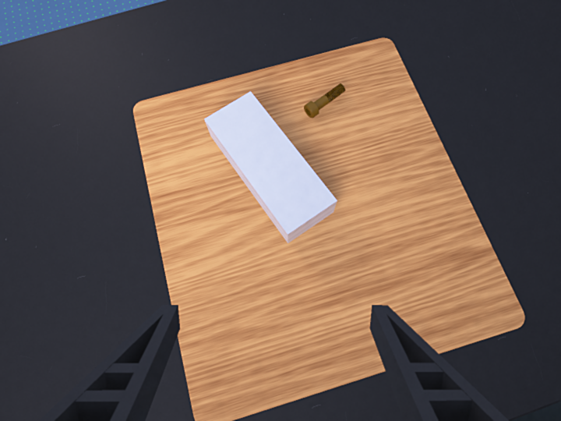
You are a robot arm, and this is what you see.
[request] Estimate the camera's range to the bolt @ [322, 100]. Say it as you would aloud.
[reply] fifteen inches
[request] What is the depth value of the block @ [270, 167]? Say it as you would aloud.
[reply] fourteen inches
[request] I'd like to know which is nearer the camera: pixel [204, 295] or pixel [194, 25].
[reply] pixel [204, 295]
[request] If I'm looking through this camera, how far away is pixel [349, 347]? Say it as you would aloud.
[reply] thirteen inches
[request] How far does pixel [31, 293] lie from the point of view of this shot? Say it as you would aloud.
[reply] fourteen inches
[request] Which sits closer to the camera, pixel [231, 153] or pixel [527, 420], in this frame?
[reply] pixel [231, 153]
